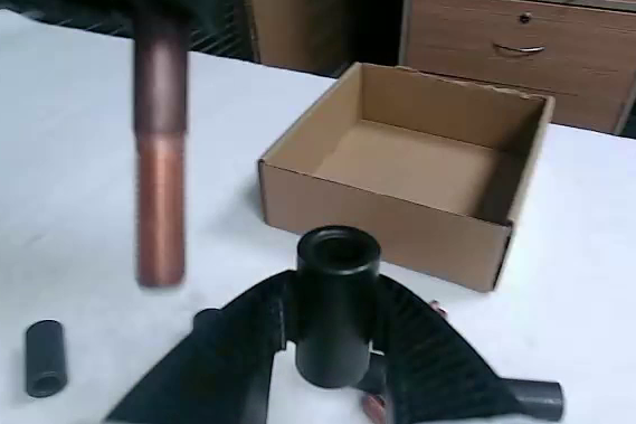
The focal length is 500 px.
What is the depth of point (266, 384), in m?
0.105
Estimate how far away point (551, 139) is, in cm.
41.4
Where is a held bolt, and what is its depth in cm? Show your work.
Pixel: (160, 191)
Edges: (157, 287), (161, 16)
Apparent size = √((161 - 157)² + (287 - 16)²) = 271 px
Actual size ≈ 5.2 cm
Distance = focal length × actual size / apparent size = 500 × 5.2 / 271 = 9.6 cm
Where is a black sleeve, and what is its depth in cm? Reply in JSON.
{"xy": [335, 302], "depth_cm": 12.1}
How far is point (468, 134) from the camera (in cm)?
39.9
